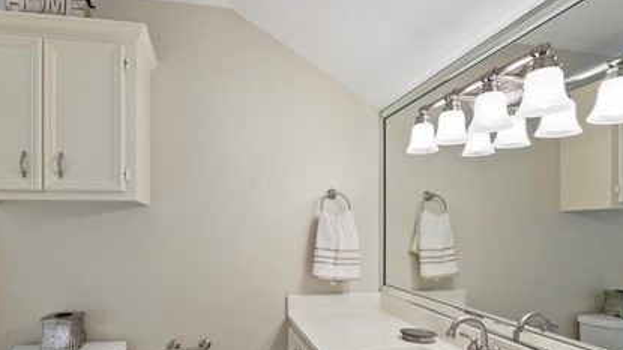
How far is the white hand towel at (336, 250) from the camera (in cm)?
181.8
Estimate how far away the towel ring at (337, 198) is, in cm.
192.4
